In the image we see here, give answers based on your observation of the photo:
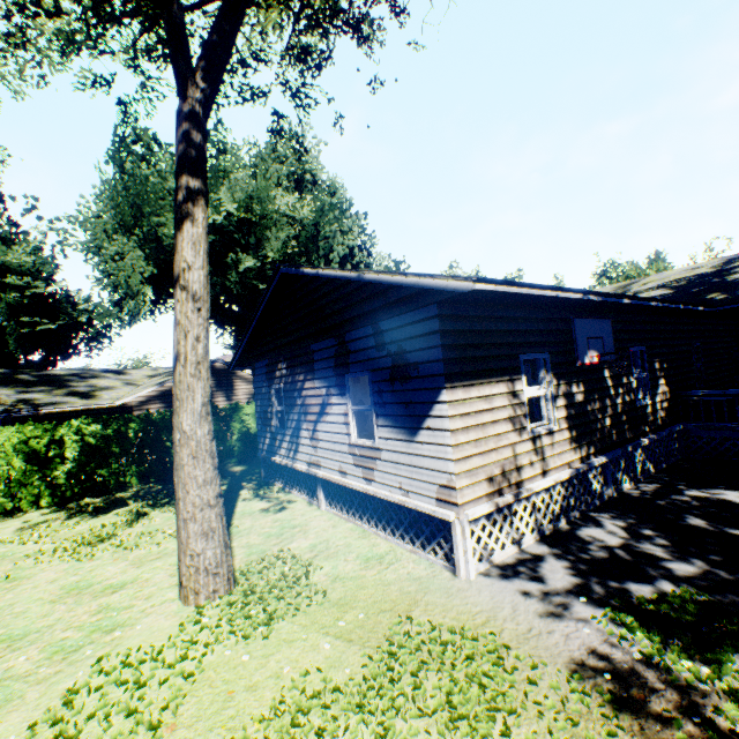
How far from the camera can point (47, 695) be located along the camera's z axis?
14.3 ft

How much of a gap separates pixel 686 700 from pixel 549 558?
2841 mm

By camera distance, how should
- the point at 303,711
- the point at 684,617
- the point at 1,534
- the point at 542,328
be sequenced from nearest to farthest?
the point at 303,711 < the point at 684,617 < the point at 542,328 < the point at 1,534

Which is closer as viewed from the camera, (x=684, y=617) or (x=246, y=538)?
(x=684, y=617)

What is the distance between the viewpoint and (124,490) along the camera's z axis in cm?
1490

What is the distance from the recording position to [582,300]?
6.48 m

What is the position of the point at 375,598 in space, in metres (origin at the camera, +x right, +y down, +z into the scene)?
(0.10, 3.52, 5.67)

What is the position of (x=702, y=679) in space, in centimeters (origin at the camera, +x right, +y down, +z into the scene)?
(330, 307, 366)

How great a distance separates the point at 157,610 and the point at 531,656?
558cm

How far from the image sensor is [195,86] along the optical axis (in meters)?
6.66

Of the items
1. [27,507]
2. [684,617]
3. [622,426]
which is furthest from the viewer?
[27,507]

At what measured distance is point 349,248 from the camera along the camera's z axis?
28797mm

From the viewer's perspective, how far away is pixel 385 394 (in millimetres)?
7344

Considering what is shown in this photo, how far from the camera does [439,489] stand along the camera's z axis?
6.24 meters

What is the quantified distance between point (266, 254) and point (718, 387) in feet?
78.0

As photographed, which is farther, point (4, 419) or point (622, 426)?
point (4, 419)

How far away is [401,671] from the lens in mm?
4137

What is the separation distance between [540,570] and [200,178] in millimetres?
8855

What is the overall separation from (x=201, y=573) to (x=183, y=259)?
17.3ft

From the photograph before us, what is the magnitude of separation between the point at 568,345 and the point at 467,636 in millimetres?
6227

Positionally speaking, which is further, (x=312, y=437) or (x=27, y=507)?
(x=27, y=507)

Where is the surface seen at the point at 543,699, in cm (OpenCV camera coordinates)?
(173, 328, 368)

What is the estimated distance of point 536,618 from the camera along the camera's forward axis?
4.87m
